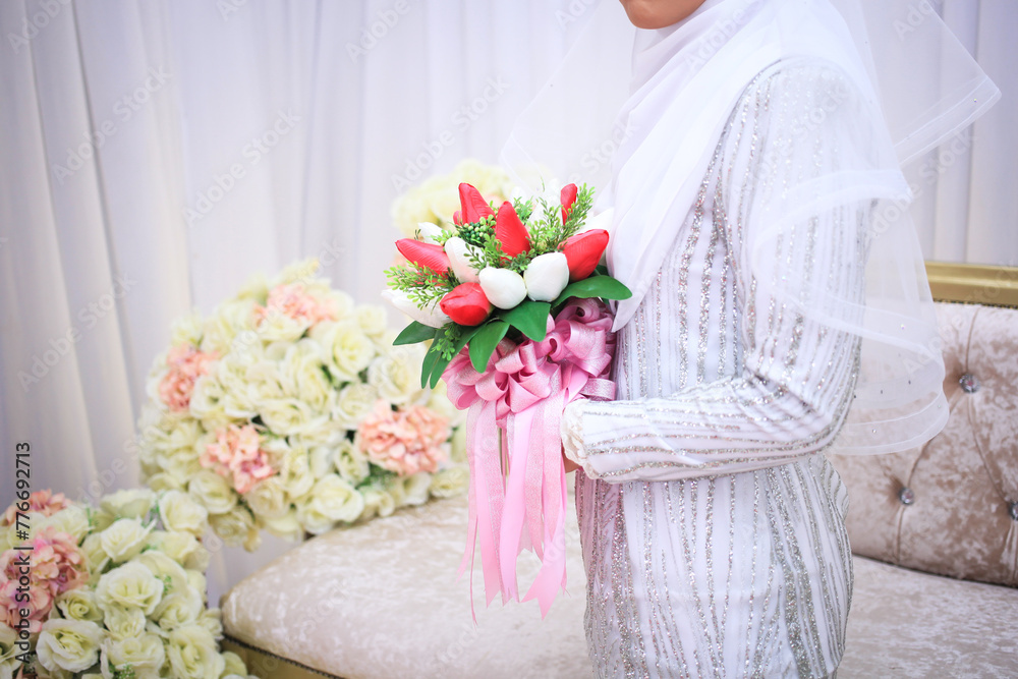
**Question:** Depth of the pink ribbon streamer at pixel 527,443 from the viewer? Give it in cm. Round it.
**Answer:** 81 centimeters.

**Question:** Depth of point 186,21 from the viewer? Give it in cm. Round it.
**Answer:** 165 centimeters.

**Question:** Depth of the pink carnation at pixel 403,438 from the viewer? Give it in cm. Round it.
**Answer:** 134 centimeters.

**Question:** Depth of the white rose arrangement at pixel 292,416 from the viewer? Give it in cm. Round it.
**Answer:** 131 centimeters.

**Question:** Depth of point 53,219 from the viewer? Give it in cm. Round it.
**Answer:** 138 centimeters.

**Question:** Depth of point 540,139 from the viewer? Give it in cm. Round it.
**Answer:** 100 centimeters.

